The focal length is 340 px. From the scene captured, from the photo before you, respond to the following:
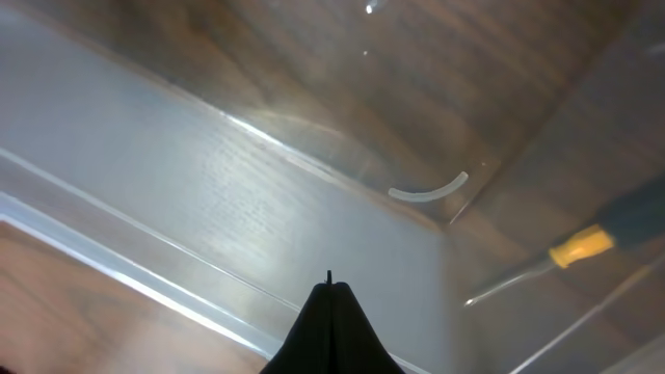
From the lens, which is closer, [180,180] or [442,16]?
[442,16]

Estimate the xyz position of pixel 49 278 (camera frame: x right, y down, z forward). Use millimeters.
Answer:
(-218, 73, 259)

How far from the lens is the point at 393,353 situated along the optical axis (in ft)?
0.72

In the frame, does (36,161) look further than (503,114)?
Yes

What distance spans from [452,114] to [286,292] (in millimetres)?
145

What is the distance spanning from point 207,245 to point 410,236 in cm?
12.6

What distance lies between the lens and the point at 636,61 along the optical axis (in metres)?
0.13

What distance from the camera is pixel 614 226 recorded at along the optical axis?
0.522ft

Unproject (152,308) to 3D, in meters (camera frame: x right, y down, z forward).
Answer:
(-0.131, 0.091, 0.248)

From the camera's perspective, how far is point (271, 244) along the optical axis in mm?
203

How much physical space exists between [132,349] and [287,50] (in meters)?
0.27

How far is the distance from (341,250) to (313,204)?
3.3cm

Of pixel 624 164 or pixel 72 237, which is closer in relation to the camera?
pixel 624 164

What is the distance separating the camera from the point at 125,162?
0.659 feet

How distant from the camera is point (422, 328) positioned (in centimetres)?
20.6

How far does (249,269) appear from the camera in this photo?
8.44 inches

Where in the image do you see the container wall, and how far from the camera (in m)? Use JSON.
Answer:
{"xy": [239, 178], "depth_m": 0.190}

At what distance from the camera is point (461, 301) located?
0.19 metres
